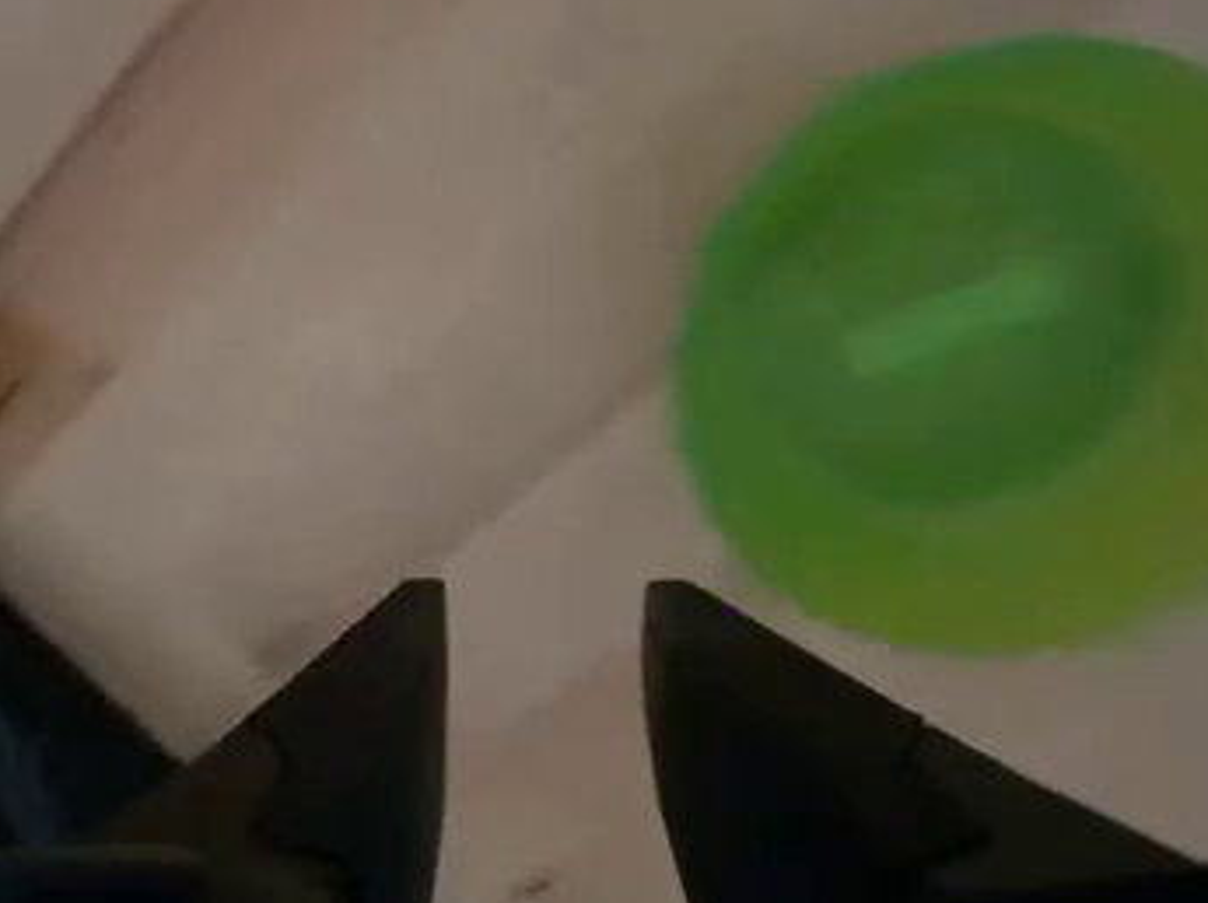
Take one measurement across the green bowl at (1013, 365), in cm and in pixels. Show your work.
Real size ≈ 14.6 cm
Opposite edges: (1017, 40), (1017, 649)
Apparent size = 649 − 40 = 609 px
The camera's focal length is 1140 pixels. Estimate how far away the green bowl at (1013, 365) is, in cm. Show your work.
Distance from the camera = focal length × real size / apparent size = 1140 × 14.6 / 609 = 27.3 cm
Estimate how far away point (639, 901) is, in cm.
32.9
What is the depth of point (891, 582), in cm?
28.2
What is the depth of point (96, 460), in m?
0.301
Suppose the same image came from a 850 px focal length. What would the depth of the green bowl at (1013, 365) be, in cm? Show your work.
Distance from the camera = focal length × real size / apparent size = 850 × 14.6 / 609 = 20.4 cm
